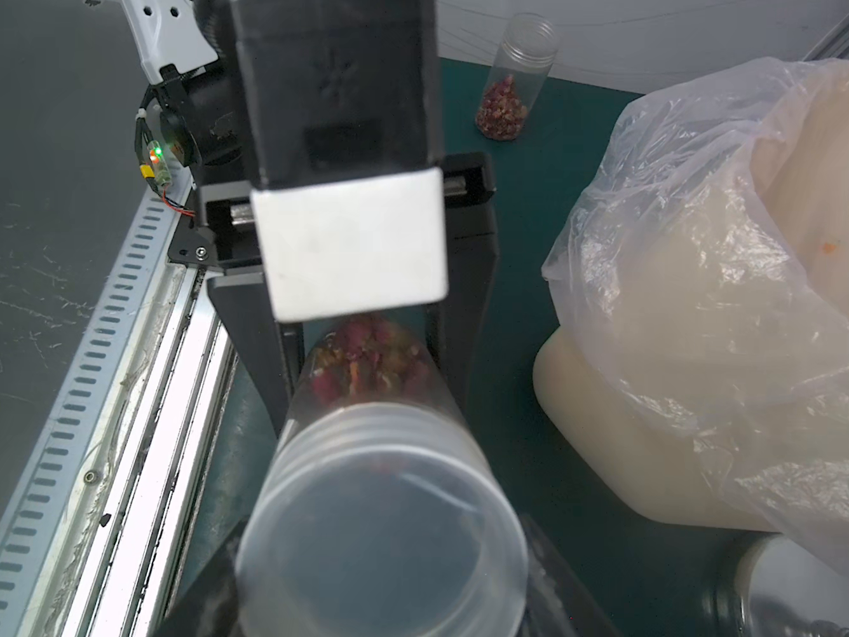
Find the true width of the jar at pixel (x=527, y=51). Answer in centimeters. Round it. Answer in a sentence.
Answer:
I'd estimate 6 cm.
